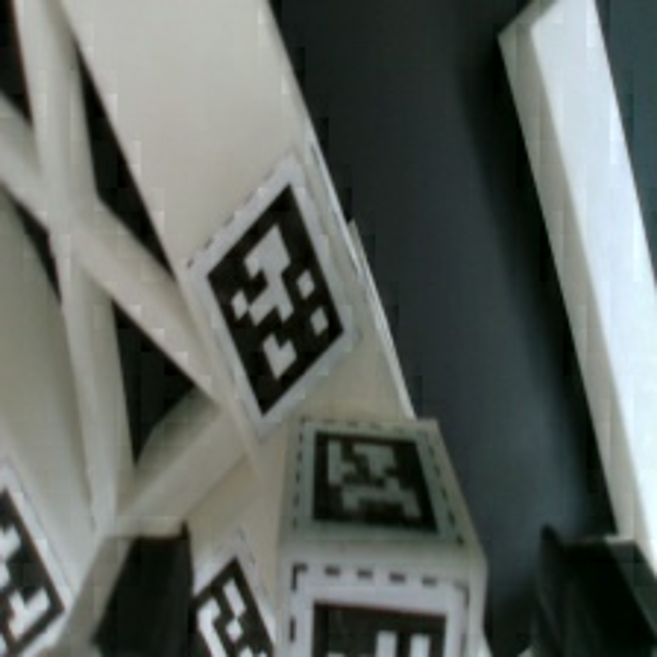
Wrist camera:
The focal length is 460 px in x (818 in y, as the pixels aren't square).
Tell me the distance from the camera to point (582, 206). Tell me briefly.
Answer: I'd say 16.5cm.
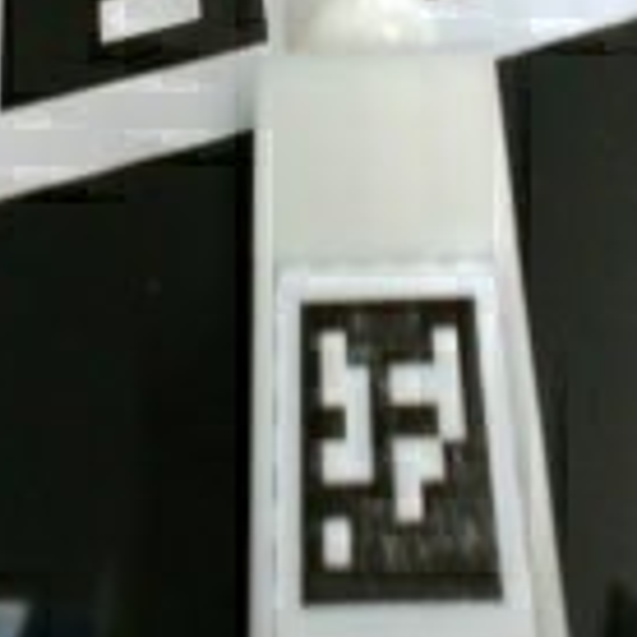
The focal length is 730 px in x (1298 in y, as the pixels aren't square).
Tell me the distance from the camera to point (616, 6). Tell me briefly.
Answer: I'd say 13.5cm.
